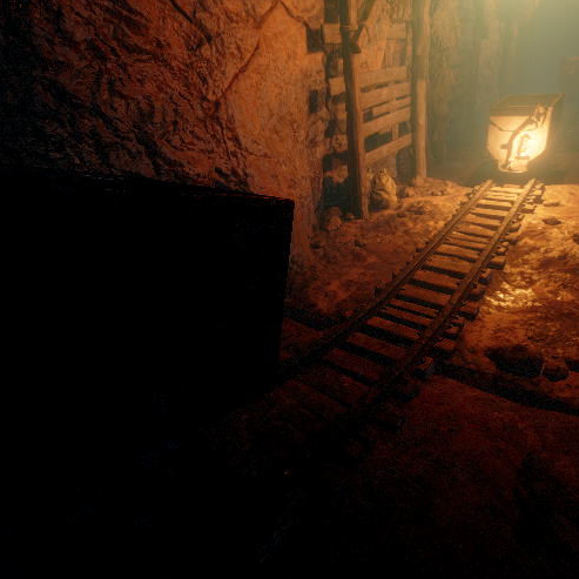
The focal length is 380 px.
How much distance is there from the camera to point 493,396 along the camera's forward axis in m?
3.05

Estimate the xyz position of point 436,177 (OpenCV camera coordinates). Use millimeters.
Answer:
(3406, -2577, 8217)

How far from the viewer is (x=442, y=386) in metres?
3.14

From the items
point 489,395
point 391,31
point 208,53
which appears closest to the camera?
point 489,395

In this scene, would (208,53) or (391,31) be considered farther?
(391,31)

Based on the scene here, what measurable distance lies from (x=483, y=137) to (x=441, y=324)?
9.86 m

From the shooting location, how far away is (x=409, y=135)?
25.4 ft

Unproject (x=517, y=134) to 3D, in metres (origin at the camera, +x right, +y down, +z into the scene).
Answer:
(4.15, -2.82, 6.30)

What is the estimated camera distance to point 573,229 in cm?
501

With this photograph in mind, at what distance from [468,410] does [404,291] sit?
72.9 inches

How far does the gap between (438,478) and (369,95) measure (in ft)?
20.0

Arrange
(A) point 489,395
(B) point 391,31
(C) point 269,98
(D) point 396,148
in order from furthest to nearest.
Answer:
(D) point 396,148, (B) point 391,31, (C) point 269,98, (A) point 489,395

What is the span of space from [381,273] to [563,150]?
691 centimetres

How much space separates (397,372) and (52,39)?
3951 mm

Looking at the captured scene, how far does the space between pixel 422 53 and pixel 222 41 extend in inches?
185

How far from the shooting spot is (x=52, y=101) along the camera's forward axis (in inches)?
132

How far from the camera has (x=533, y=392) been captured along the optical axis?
3.11 metres

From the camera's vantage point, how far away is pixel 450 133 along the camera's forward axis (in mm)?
10614

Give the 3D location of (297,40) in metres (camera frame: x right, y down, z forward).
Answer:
(0.13, -3.51, 5.04)

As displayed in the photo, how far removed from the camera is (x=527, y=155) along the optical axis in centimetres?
613

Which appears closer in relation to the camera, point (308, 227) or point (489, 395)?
point (489, 395)

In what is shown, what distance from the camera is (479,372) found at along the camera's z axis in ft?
11.1

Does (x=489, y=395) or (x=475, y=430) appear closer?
(x=475, y=430)
